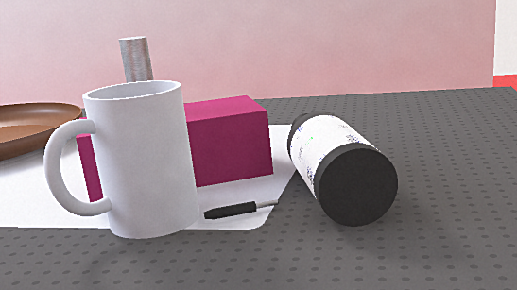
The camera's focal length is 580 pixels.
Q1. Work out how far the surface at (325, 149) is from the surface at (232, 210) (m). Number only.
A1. 0.085

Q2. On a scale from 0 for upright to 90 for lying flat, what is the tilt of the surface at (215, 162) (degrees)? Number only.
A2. 0

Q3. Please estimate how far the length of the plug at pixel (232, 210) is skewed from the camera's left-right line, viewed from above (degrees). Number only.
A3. 14

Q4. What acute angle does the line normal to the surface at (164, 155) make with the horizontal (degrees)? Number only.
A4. 0

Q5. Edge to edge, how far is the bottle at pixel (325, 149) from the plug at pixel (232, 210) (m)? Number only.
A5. 0.025

